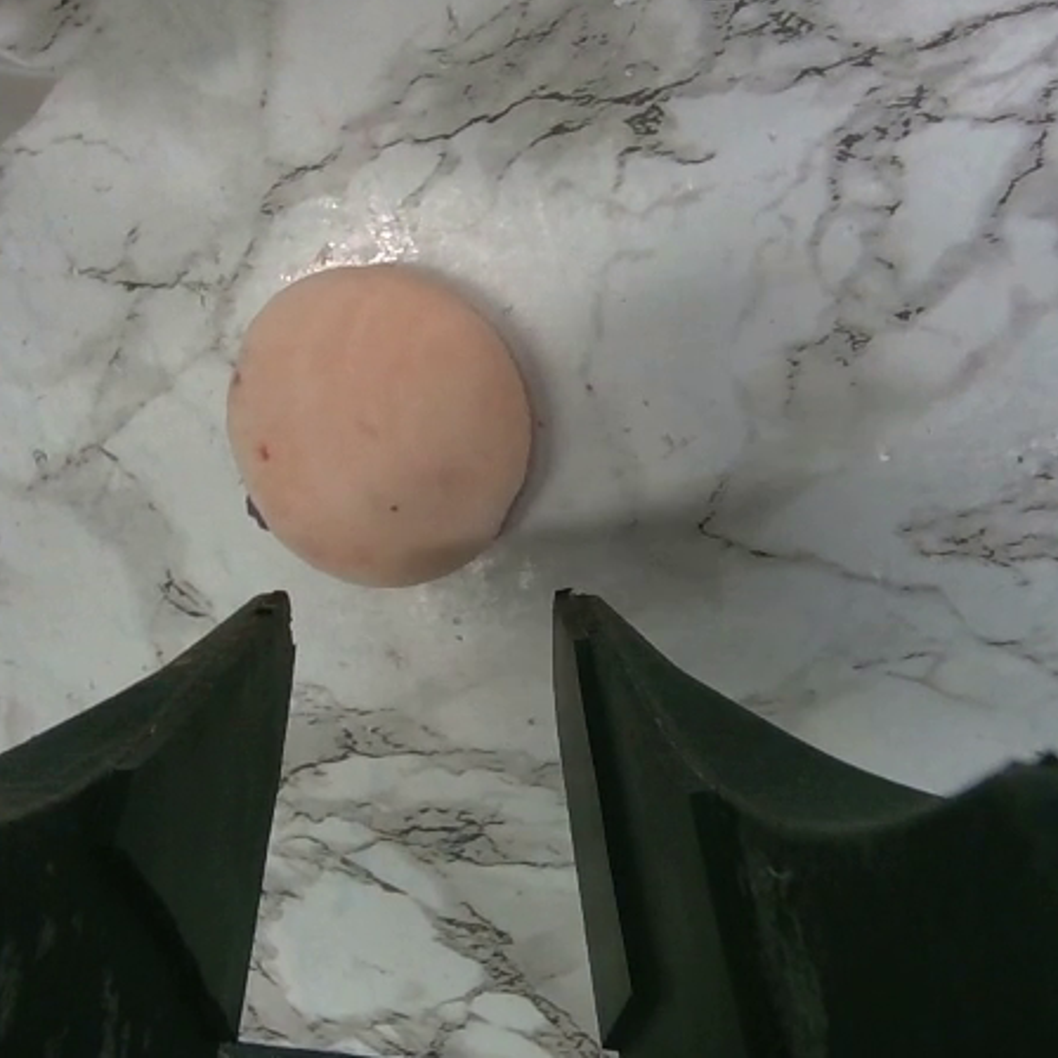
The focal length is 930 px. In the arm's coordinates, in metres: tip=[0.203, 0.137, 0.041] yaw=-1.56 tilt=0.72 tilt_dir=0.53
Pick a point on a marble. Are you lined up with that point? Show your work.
Marble: pixel (825, 213)
Spot straight below the gripper: (496, 563)
Error right in the picture ≈ 0.055 m
Error up in the picture ≈ 0.062 m
Picture right, in the arm's axes = (cos(yaw), sin(yaw)) = (cos(-1.56), sin(-1.56)) = (0.011, -1.000)
Picture up, in the arm's axes = (-sin(yaw), cos(yaw)) = (1.000, 0.011)
Move = error right × picture right + error up × picture up = 0.055 × (0.011, -1.000) + 0.062 × (1.000, 0.011) = (0.063, -0.054) m
New position = tip + move = (0.203, 0.137) + (0.063, -0.054) = (0.266, 0.083) m
Length of the move = √(0.063² + (-0.054)²) = 0.083 m
Lined up (within 0.02 m)? 0.083 ≥ 0.02, so no
